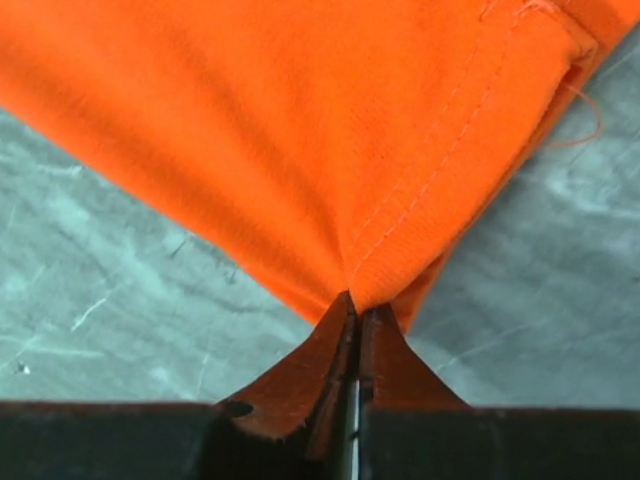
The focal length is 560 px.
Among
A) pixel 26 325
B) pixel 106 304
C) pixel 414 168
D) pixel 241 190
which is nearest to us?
pixel 414 168

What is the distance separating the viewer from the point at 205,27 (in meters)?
0.134

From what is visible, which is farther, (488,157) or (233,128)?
(233,128)

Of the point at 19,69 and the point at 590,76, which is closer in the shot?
the point at 590,76

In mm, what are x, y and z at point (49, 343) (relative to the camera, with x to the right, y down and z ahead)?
(-109, 42, 239)

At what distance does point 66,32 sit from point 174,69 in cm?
3.2

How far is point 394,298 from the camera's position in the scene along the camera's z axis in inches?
5.45

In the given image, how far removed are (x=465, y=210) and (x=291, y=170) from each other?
45 mm

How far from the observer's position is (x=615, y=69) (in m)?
0.104

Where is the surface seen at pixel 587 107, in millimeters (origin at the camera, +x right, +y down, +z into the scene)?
(55, -27, 110)

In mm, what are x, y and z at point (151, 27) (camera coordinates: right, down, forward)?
(-40, -51, 140)

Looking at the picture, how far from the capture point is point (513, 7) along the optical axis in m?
0.104

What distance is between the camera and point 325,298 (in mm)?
153

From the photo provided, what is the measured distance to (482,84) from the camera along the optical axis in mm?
113

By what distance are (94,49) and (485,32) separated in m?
0.099

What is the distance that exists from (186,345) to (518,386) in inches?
4.48

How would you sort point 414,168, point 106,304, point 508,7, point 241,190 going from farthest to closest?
point 106,304 > point 241,190 > point 414,168 > point 508,7

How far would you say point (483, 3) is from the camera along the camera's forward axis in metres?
0.107

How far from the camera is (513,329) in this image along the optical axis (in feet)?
0.470

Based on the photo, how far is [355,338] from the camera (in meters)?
0.112

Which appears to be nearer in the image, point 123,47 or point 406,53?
point 406,53

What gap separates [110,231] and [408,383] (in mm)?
134
